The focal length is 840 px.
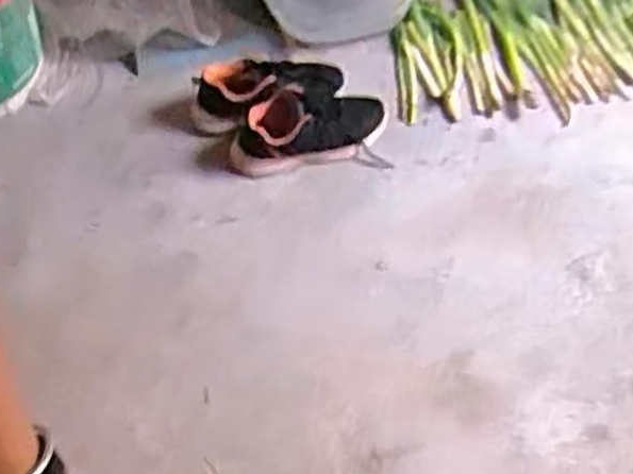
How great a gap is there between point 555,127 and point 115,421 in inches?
30.96

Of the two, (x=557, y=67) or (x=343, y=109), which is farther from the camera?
(x=557, y=67)

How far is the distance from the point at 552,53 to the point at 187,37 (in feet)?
1.988

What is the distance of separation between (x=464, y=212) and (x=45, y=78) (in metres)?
0.687

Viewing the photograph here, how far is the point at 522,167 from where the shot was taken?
1265 millimetres

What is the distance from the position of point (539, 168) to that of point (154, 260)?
23.11 inches

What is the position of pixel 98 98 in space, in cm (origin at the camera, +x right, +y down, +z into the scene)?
(-35.3, -22.4, 133.4)

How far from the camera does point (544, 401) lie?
43.16 inches

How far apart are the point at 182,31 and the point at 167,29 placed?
27 mm

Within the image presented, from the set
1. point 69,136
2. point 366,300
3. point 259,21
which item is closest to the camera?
point 366,300

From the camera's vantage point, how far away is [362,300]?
46.09 inches

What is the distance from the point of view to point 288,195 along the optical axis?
124.7 cm

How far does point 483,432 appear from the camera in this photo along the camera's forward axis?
107.3cm

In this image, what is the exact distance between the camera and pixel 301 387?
43.73 inches

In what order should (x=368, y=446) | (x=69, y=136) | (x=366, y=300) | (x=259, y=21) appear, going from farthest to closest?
1. (x=259, y=21)
2. (x=69, y=136)
3. (x=366, y=300)
4. (x=368, y=446)

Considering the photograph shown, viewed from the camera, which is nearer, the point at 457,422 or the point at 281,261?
the point at 457,422

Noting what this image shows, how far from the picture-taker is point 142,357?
112.0cm

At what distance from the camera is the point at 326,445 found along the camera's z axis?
1.070 m

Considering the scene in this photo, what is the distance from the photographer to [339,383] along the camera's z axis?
3.650 feet

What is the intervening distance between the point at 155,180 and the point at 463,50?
54.8 cm

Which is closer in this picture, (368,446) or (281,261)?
(368,446)

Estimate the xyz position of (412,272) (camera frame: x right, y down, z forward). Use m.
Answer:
(0.134, 0.050, 1.193)

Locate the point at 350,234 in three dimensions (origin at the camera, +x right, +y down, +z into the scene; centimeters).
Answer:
(4.8, -0.4, 121.5)
